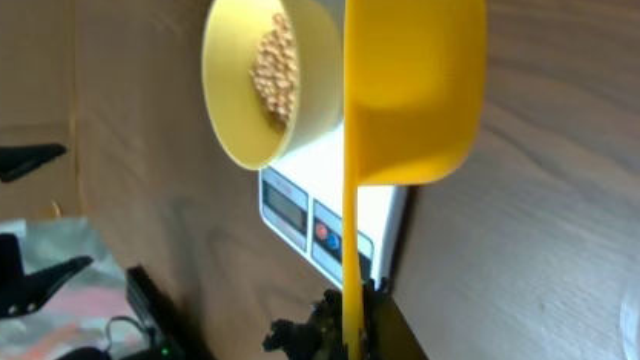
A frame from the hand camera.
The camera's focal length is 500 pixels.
farther target (the point at (37, 287), the point at (315, 51)):
The point at (37, 287)
farther target (the point at (536, 215), the point at (281, 62)):
The point at (281, 62)
farther target (the point at (576, 317), the point at (439, 239)):
The point at (439, 239)
